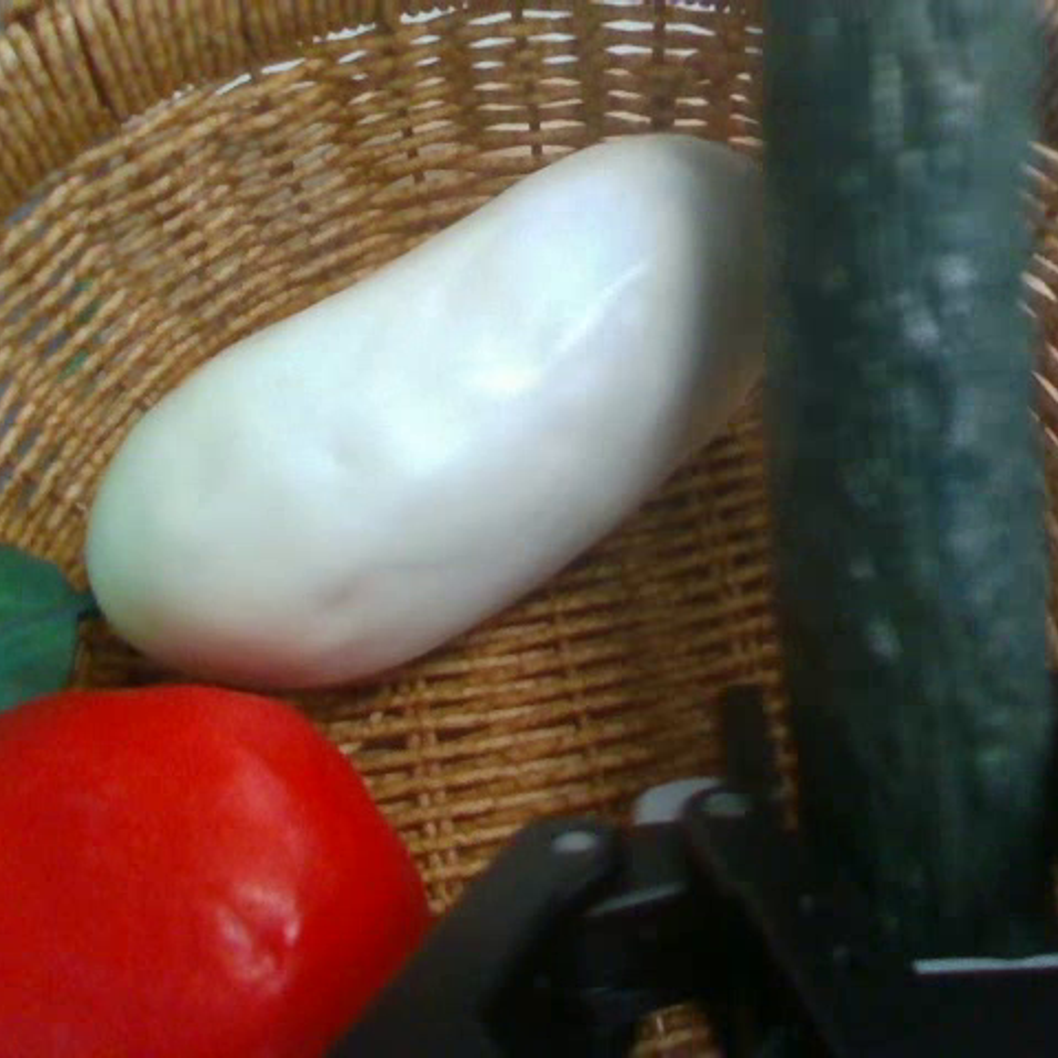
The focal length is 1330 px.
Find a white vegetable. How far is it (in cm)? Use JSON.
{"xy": [426, 406], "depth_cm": 19.9}
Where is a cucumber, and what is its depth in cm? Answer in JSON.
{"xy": [909, 439], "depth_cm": 14.9}
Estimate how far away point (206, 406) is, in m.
0.199
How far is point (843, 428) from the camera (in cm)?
15.1
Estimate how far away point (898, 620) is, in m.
0.150
